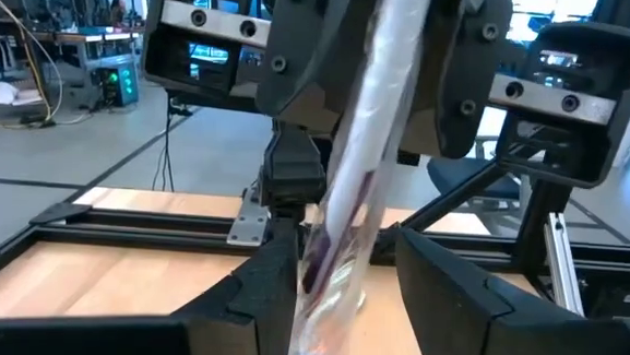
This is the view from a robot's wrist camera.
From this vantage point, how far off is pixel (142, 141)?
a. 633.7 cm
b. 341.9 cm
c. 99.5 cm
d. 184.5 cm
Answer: b.
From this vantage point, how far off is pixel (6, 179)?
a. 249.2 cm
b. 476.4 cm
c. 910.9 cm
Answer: a.
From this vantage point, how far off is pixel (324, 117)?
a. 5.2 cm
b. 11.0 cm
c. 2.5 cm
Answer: b.
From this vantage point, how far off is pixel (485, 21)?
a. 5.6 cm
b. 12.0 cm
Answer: b.
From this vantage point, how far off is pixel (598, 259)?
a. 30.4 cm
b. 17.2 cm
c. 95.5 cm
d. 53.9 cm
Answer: d.
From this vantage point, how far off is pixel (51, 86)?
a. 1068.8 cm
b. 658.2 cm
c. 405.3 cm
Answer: c.
